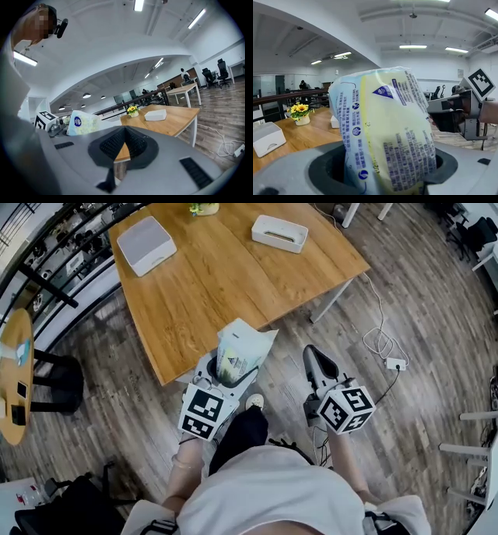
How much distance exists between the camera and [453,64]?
3.697 m

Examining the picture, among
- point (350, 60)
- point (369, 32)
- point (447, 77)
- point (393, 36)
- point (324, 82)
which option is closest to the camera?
point (369, 32)

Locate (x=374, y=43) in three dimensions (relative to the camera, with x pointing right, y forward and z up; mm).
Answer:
(-97, 3675, 2623)

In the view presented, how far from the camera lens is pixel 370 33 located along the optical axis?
312.9 centimetres

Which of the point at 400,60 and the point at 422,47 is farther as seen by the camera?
the point at 400,60

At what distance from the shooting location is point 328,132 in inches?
20.35

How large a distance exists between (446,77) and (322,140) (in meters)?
5.993

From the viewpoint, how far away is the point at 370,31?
3.172 metres

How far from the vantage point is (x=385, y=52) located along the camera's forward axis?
15.320 ft

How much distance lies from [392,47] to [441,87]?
147.98 inches

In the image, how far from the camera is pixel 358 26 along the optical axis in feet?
7.499

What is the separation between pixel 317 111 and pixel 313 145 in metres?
0.693

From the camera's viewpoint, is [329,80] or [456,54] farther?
[329,80]

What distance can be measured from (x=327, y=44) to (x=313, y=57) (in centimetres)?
230.5

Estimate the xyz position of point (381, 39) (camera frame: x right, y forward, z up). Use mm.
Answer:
(278, 3693, 2928)

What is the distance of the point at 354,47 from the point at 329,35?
3.093ft

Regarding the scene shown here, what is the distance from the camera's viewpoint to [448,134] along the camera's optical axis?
4.655ft

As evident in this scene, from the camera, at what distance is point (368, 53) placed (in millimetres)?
3144

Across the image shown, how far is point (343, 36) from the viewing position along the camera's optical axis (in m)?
1.749

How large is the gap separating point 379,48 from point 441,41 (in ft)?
10.754

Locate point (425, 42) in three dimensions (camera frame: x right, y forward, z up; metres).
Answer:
(2.358, 3.213, 2.752)

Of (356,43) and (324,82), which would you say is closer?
(356,43)

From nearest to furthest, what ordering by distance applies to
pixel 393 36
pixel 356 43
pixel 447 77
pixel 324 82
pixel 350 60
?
pixel 356 43 → pixel 393 36 → pixel 447 77 → pixel 350 60 → pixel 324 82
